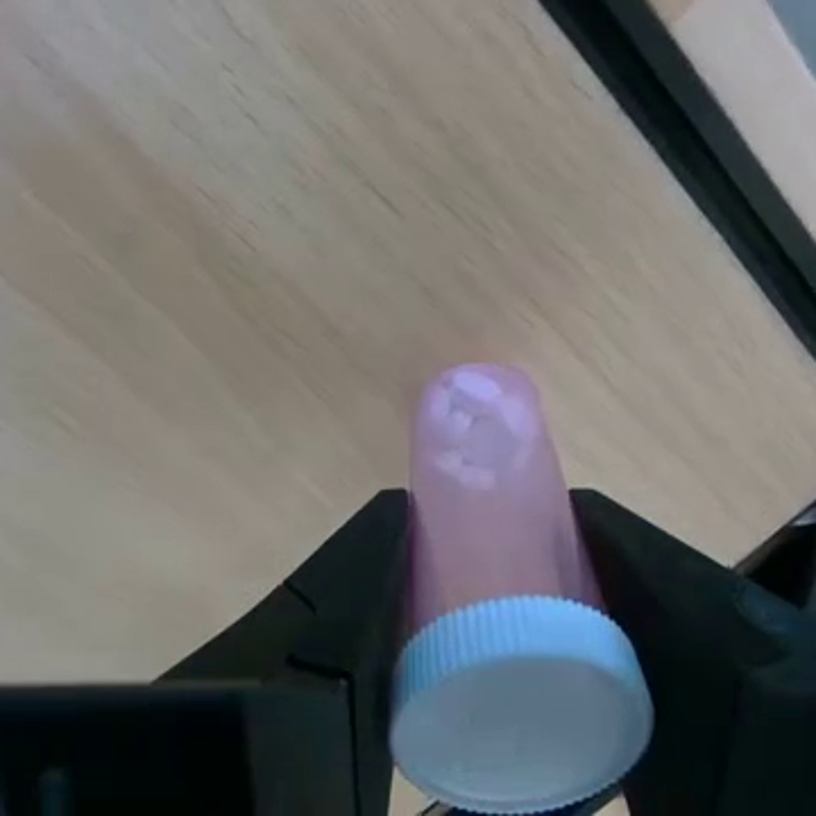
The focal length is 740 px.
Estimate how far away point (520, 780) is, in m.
0.076
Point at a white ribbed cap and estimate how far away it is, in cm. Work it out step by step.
Location: (522, 701)
Edges: (395, 704), (649, 704)
Span in pixels = 649 - 395 = 254 px
True span ≈ 2.5 cm
Distance from the camera = focal length × true span / span in pixels = 740 × 2.5 / 254 = 7.3 cm
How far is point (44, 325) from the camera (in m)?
0.116
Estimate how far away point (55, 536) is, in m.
0.133
